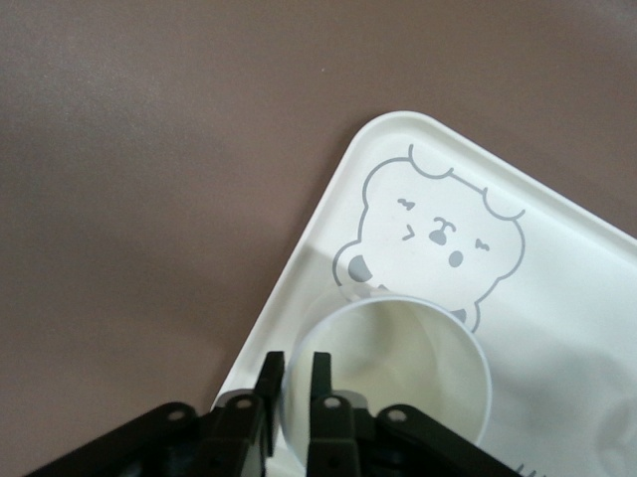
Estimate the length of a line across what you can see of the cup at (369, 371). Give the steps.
True span ≈ 7.8 cm
Edge pixels: (283, 382), (484, 357)
Span in pixels = √((484 - 283)² + (382 - 357)²) = 203 px
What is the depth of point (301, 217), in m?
0.214
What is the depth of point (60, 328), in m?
0.206
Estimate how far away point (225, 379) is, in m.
0.216
